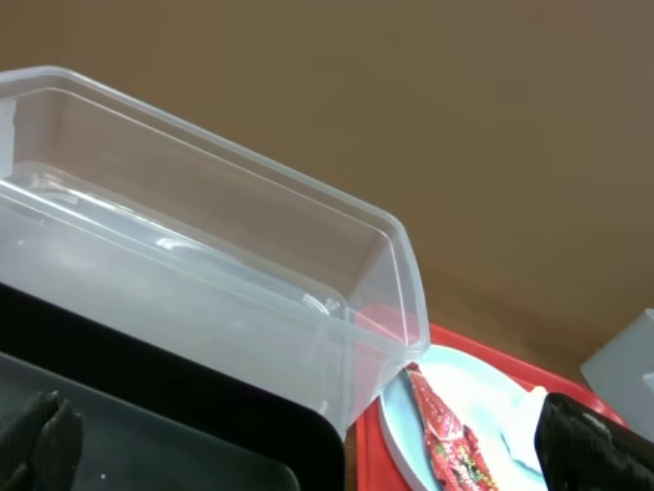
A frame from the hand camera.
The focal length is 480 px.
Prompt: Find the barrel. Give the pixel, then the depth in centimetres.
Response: Not in the image.

Prompt: What's the z-distance of point (339,298) from the camera? (Unit: centimetres) Just the number.
Response: 44.6

Prompt: Camera distance of the black tray at pixel (133,440)? (Unit: centimetres) Just the number.
Response: 25.5

Prompt: which of point (140,286) and the wrapper at pixel (455,447) does the camera see from farther away
Response: wrapper at pixel (455,447)

